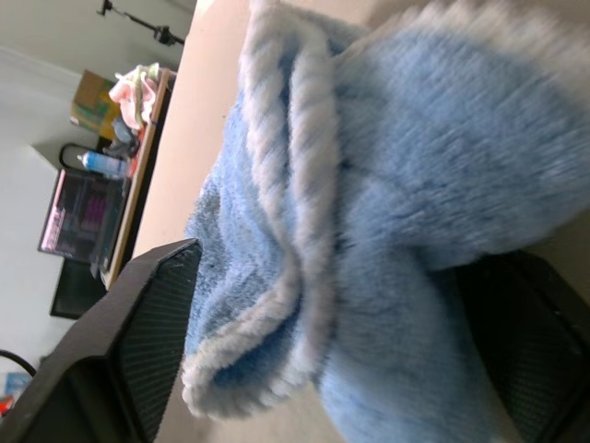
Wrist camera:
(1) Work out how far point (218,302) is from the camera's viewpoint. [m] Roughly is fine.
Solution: ~0.10 m
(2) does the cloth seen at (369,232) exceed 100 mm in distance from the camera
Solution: no
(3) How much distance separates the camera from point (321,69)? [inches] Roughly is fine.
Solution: ~3 in
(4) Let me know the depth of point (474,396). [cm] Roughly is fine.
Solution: ~7 cm
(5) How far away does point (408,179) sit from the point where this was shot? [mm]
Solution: ~61 mm
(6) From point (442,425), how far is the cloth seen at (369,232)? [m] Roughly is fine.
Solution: ~0.04 m
